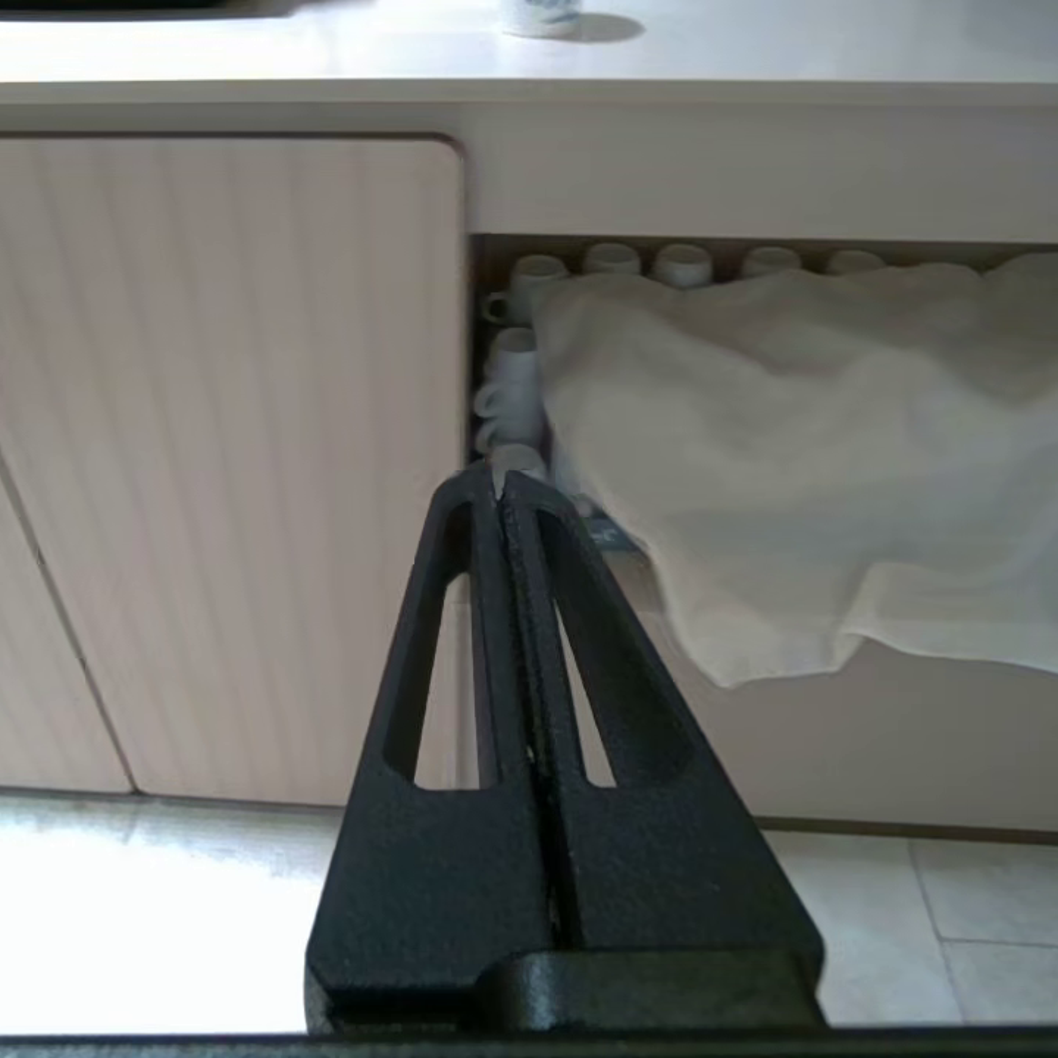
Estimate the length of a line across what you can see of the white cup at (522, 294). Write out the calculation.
True span ≈ 9.1 cm
Edges: (496, 323), (556, 257)
Span in the image = √((556 − 496)² + (323 − 257)²) = 89 px
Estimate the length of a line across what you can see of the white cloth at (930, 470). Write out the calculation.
True span ≈ 38.3 cm
Edges: (925, 266), (935, 656)
Span in the image = √((935 − 925)² + (656 − 266)²) = 390 px
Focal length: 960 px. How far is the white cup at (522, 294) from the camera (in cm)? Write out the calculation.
Depth = focal length × true span ÷ span in the image = 960 × 9.1 ÷ 89 = 98.2 cm
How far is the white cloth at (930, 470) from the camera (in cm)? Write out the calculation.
Depth = focal length × true span ÷ span in the image = 960 × 38.3 ÷ 390 = 94.3 cm
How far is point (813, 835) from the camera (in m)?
1.165
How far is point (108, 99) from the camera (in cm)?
61.9
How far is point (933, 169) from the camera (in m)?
0.611
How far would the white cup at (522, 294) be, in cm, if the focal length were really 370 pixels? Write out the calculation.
Depth = focal length × true span ÷ span in the image = 370 × 9.1 ÷ 89 = 37.8 cm
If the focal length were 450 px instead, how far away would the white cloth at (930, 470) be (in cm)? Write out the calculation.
Depth = focal length × true span ÷ span in the image = 450 × 38.3 ÷ 390 = 44.2 cm
